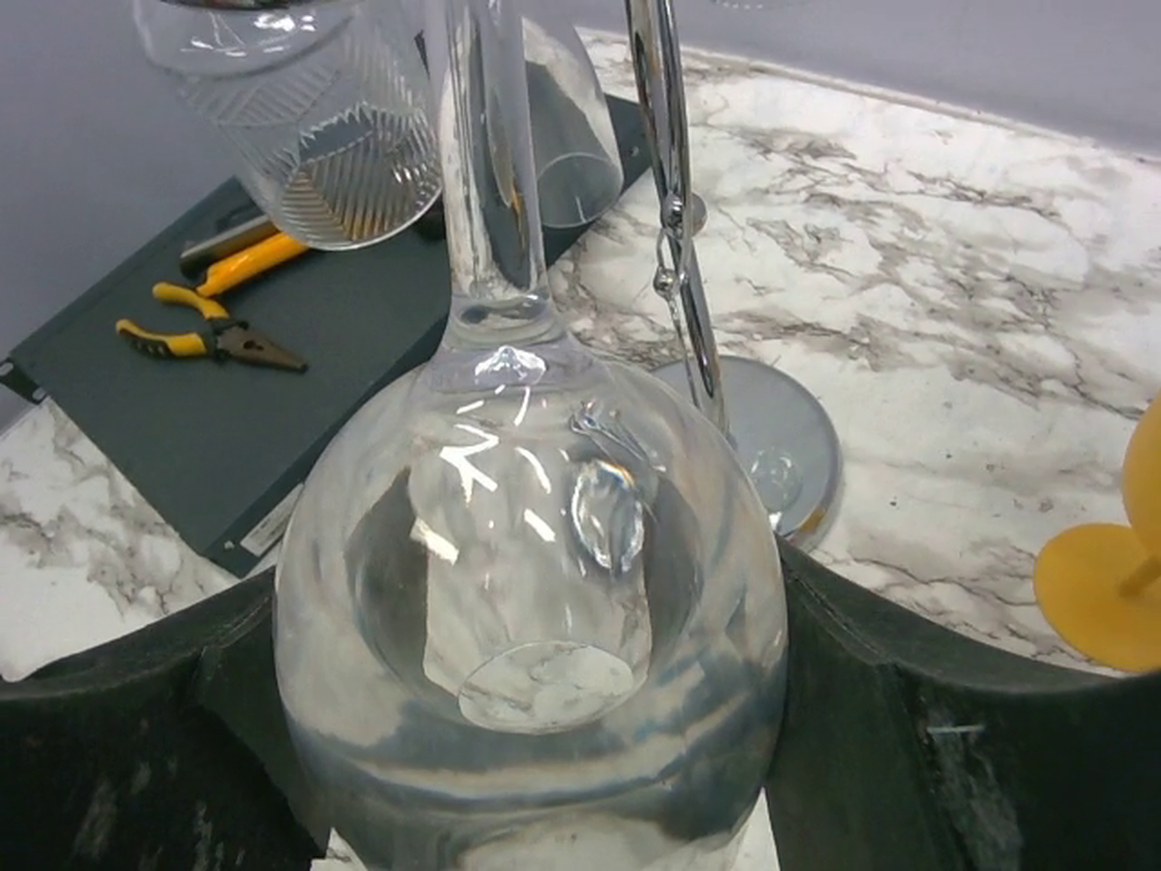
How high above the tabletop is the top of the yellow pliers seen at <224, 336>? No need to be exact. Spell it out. Six centimetres.
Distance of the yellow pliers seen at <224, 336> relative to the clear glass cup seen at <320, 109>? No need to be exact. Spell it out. Thirty-four centimetres.
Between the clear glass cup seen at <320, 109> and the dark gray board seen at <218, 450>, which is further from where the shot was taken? The dark gray board.
